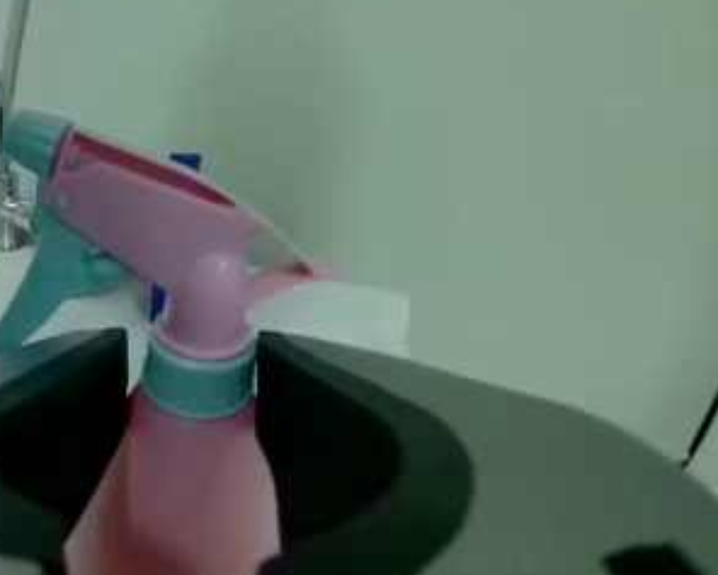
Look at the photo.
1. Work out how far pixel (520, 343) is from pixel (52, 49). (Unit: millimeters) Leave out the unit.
925
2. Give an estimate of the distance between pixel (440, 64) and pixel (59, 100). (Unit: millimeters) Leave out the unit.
636
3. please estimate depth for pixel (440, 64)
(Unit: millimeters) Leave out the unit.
455
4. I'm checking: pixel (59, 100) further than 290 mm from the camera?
Yes.
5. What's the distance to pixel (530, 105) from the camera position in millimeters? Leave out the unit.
480
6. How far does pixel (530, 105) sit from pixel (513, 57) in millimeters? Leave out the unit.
68
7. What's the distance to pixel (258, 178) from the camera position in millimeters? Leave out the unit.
494
